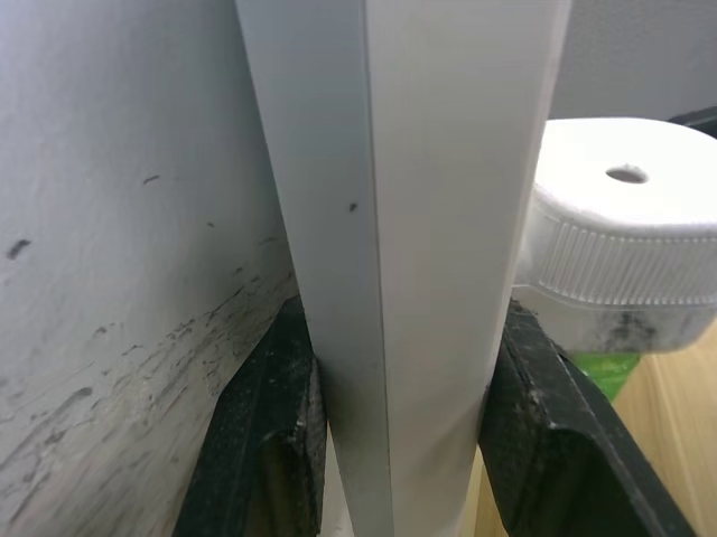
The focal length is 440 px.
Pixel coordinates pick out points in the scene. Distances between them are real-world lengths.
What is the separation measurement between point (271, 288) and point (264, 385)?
2.8 centimetres

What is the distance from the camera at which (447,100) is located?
0.05m

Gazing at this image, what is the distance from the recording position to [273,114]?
0.168 feet

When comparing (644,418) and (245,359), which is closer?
(245,359)

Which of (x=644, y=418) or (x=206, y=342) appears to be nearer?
(x=206, y=342)

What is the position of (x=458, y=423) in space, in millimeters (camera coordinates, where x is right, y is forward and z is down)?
(16, 73, 26)

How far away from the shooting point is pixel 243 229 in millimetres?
80

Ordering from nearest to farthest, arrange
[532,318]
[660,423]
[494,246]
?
[494,246], [532,318], [660,423]

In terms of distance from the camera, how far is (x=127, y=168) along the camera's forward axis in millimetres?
61

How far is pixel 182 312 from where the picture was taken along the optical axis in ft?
0.24

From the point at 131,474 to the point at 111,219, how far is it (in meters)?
0.05

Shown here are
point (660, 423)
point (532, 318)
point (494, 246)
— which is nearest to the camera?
point (494, 246)

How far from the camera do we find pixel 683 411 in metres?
0.35

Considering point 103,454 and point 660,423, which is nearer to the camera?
point 103,454

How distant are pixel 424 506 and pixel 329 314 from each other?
0.170 feet

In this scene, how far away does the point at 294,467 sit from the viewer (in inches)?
2.44

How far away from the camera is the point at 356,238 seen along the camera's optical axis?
0.175 ft

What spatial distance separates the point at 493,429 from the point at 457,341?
0.066 ft

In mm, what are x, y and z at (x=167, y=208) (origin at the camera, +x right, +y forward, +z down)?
(-30, 68, -9)

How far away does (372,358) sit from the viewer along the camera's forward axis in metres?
0.06

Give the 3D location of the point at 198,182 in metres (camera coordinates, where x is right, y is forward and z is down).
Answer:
(-0.026, 0.070, -0.013)

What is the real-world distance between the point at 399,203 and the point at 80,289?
46 millimetres

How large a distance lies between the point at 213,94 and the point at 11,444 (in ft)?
0.18
